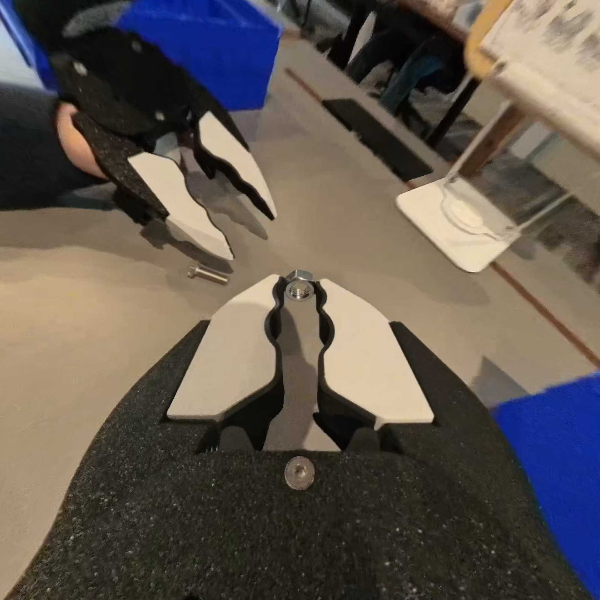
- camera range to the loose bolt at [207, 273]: 24.0 cm
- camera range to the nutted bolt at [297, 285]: 13.4 cm
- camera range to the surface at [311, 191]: 35.9 cm
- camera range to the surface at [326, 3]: 382.0 cm
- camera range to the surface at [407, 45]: 172.7 cm
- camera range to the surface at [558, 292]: 40.7 cm
